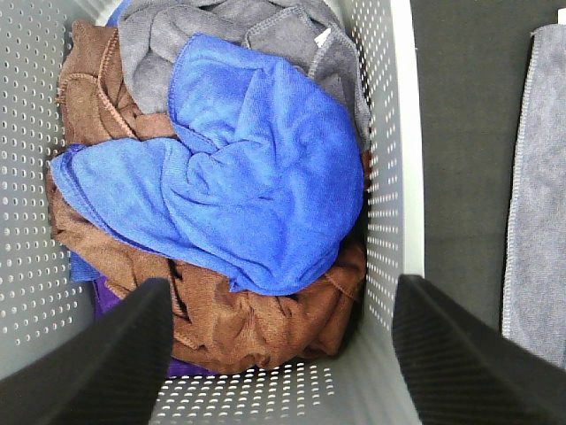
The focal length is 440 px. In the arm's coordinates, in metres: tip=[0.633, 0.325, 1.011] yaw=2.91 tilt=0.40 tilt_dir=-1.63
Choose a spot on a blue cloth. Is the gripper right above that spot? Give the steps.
Blue cloth: pixel (252, 199)
Spot straight below the gripper: (295, 241)
Offset right in the picture ~ -0.033 m
Offset up in the picture ~ 0.032 m
Picture right, in the arm's axes = (cos(yaw), sin(yaw)) = (cos(2.91), sin(2.91)) = (-0.973, 0.230)
Picture up, in the arm's axes = (-sin(yaw), cos(yaw)) = (-0.230, -0.973)
Move = offset right * picture right + offset up * picture up = -0.033 * (-0.973, 0.230) + 0.032 * (-0.230, -0.973) = (0.025, -0.039) m
Target = tip + move = (0.633, 0.325) + (0.025, -0.039) = (0.658, 0.286) m
Length of the move = sqrt(0.025**2 + (-0.039)**2) = 0.046 m
Lined up (within 0.02 m)? 0.046 >= 0.02, so no
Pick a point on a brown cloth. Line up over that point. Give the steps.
Brown cloth: pixel (228, 332)
Spot straight below the gripper: (295, 241)
Offset right in the picture ~ -0.048 m
Offset up in the picture ~ -0.067 m
Picture right, in the arm's axes = (cos(yaw), sin(yaw)) = (cos(2.91), sin(2.91)) = (-0.973, 0.230)
Picture up, in the arm's axes = (-sin(yaw), cos(yaw)) = (-0.230, -0.973)
Move = offset right * picture right + offset up * picture up = -0.048 * (-0.973, 0.230) + (-0.067) * (-0.230, -0.973) = (0.062, 0.054) m
Target = tip + move = (0.633, 0.325) + (0.062, 0.054) = (0.695, 0.379) m
Length of the move = sqrt(0.062**2 + 0.054**2) = 0.082 m
Lined up before the move (within 0.02 m)? 0.082 >= 0.02, so no
